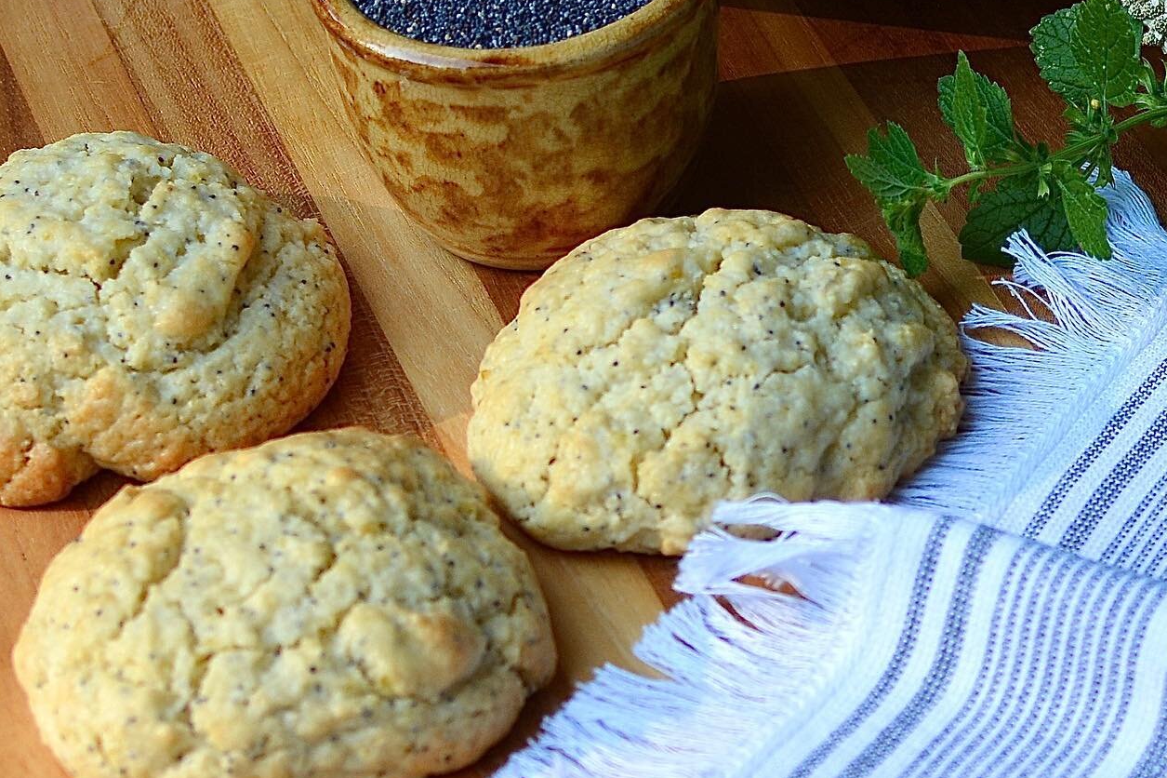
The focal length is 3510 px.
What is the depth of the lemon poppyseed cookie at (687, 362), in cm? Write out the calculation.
Edges: (468, 456), (950, 318)
Real size ≈ 8.6 cm
Size in pixels = √((950 − 468)² + (456 − 318)²) = 501 px
Distance from the camera = focal length × real size / size in pixels = 3510 × 8.6 / 501 = 60.3 cm
